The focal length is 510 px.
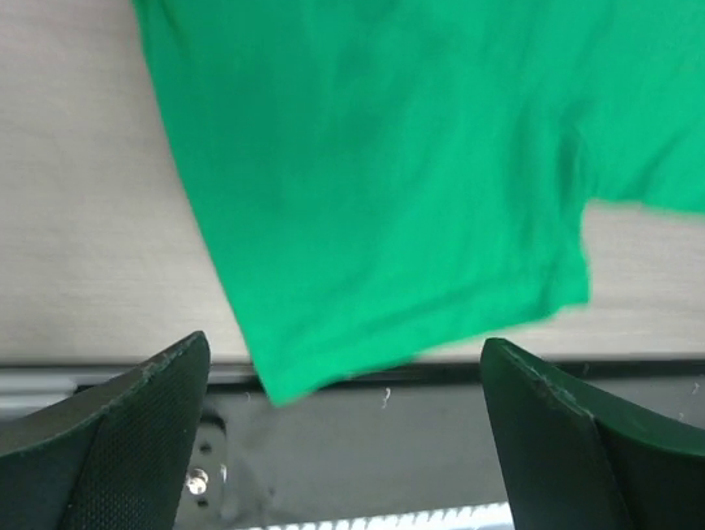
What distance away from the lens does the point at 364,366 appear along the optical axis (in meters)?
0.258

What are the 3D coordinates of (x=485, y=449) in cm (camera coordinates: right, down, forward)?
(8.4, 11.6, 31.4)

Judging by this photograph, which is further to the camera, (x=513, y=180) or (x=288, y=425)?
(x=288, y=425)

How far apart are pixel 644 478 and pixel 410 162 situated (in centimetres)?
16.2

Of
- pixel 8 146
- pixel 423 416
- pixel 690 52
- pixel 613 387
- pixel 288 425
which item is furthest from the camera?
pixel 613 387

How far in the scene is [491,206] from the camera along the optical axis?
0.231 meters

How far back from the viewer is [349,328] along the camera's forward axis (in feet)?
0.800

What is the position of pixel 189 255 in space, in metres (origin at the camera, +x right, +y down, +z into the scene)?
(-0.066, -0.004, 0.208)

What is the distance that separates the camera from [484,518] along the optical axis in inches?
13.72

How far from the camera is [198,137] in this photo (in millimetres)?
188

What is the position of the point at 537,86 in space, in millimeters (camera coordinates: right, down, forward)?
(76, -73, 211)

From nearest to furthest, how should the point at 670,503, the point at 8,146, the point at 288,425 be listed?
1. the point at 670,503
2. the point at 8,146
3. the point at 288,425

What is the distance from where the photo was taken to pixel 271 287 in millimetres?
223

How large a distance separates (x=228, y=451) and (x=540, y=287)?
0.182 metres

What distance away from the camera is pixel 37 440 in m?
0.073

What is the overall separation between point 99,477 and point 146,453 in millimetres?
20

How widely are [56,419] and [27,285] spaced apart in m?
0.138

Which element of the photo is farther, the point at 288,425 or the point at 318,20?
the point at 288,425

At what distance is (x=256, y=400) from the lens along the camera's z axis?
0.251 metres

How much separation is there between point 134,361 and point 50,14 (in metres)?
0.136

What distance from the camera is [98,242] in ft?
0.645

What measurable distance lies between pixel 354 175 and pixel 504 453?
0.123 m

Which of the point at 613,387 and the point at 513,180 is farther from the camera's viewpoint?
the point at 613,387
